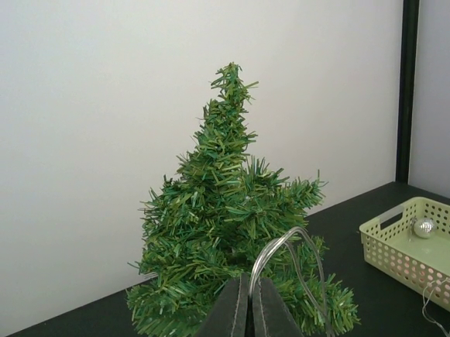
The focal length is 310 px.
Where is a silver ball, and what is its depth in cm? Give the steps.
Location: (424, 226)
Edge pixels: (424, 218), (424, 238)
Apparent size = 238 - 218 = 20 px
Real size: about 4.6 cm
Distance from the camera = focal length * real size / apparent size = 310 * 4.6 / 20 = 71.3 cm
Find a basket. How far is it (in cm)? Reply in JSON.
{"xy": [417, 261], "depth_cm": 53.1}
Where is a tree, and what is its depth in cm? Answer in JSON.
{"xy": [212, 217], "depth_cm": 30.8}
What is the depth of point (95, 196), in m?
0.639
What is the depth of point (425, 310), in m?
0.525
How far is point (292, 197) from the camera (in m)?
0.328
